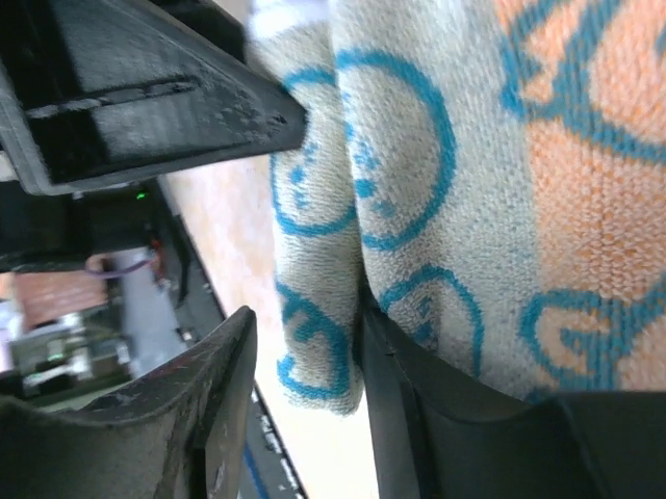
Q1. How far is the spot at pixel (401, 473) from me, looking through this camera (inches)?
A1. Estimated at 3.0 in.

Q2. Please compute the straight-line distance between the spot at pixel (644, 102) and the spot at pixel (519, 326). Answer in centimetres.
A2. Approximately 5.4 cm.

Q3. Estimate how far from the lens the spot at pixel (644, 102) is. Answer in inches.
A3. Somewhere near 3.1 in.

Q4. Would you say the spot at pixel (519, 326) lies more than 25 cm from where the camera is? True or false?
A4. false

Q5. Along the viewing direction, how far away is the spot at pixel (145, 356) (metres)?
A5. Close to 0.677 m.

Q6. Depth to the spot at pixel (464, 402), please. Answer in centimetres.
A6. Depth: 7.2 cm.

